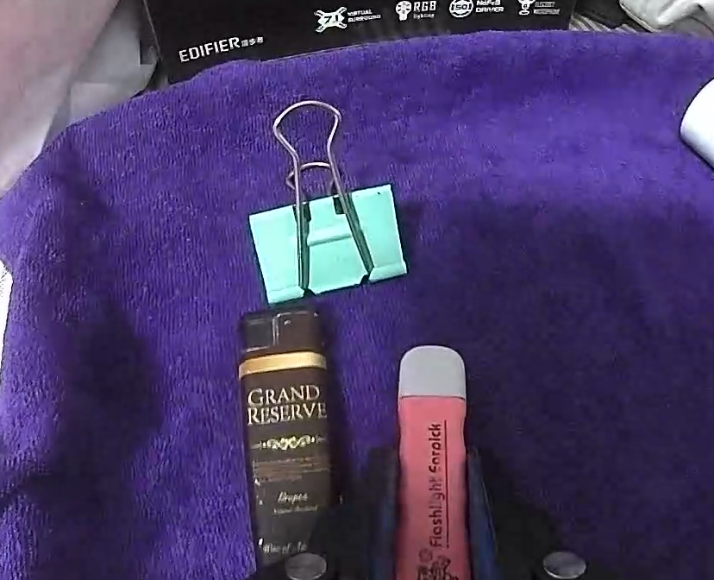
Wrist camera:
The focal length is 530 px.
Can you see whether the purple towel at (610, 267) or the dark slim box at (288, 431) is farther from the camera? the purple towel
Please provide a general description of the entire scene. Several small items rest on a purple cloth, including a mint-green binder clip, a dark item labelled "Grand Reserve", and a pink and grey item labelled "Flashlight Earpick". A black box bearing the name "Edifier" stands behind them, and part of a white rounded object is visible at the right edge. Dark gripper parts appear at the bottom of the view.
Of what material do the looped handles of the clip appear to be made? Metal wire
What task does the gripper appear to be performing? Grasping, or preparing to grasp, the pink item
